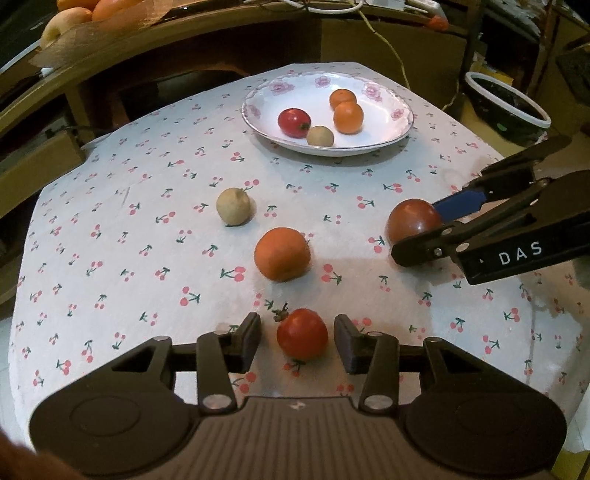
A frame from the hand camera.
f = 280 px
what depth is the spot at pixel column 153, row 326 at
No need to be exact.
Answer:
16 cm.
Distance from camera to the spot at pixel column 248, row 29 minus distance to the spot at pixel column 270, row 119: what is it? No need to be exact.
Answer:
10 cm.
What's nearer the camera in this picture, the spot at pixel column 172, row 354 or the spot at pixel column 410, row 227?
Answer:
The spot at pixel column 172, row 354.
How far is the spot at pixel column 287, row 301 from me, looking through this camera? No need to be exact.
Answer:
17 cm.
Range to the spot at pixel column 386, row 158? No need to be exact.
Answer:
25 cm.
Next, the distance between the spot at pixel column 270, row 119 and the spot at pixel column 248, row 29. No need to be exact.
Answer:
29 cm.
